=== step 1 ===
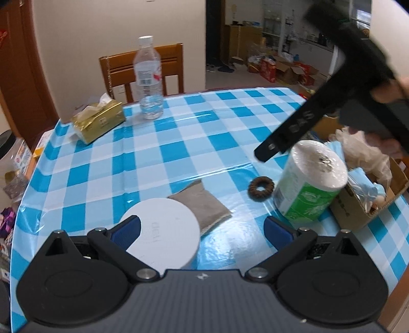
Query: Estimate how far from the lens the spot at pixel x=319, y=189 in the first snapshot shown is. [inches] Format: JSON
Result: {"value_in": 8.5}
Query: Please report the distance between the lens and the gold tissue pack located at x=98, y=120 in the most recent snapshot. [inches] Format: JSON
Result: {"value_in": 16.4}
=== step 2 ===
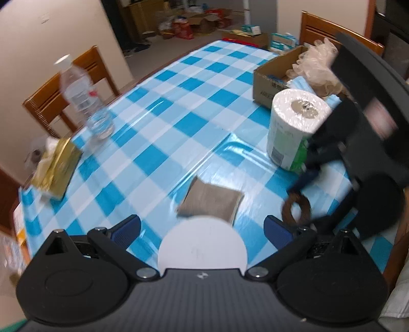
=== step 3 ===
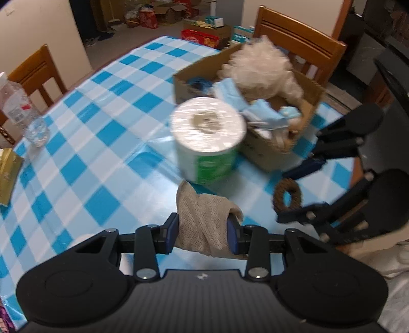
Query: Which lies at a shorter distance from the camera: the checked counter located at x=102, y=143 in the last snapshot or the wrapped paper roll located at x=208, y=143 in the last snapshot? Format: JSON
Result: {"value": "wrapped paper roll"}
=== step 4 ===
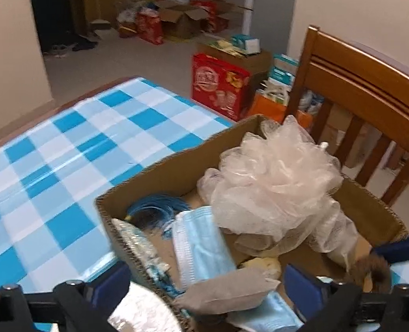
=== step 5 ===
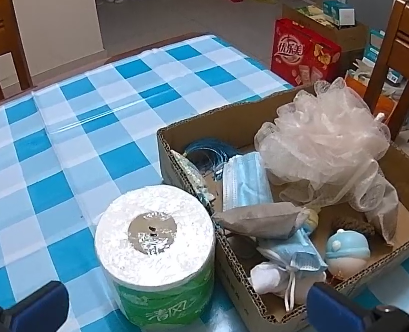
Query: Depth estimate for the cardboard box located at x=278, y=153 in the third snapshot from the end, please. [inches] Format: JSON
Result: {"value_in": 10.4}
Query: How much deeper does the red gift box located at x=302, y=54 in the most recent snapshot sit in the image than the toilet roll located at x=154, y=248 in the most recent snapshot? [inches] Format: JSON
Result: {"value_in": 61.4}
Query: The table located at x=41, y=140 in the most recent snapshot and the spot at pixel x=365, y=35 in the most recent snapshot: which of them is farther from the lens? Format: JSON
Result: {"value": "spot at pixel x=365, y=35 in the most recent snapshot"}
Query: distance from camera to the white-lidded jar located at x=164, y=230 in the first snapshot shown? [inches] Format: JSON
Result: {"value_in": 8.0}
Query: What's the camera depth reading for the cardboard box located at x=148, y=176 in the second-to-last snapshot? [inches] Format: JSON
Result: {"value_in": 12.4}
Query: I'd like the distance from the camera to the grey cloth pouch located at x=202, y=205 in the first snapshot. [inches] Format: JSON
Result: {"value_in": 11.5}
